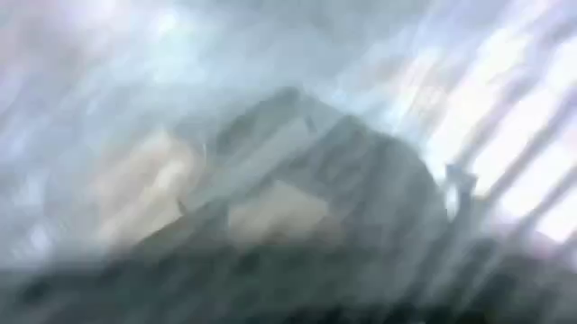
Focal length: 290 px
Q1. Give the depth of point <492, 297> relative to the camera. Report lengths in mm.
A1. I'd estimate 46 mm.

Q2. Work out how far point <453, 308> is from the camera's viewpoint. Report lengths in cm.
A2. Looks like 4.6 cm.

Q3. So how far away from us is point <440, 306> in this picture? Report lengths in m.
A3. The depth is 0.046 m.

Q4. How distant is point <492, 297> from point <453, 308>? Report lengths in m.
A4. I get 0.007 m.

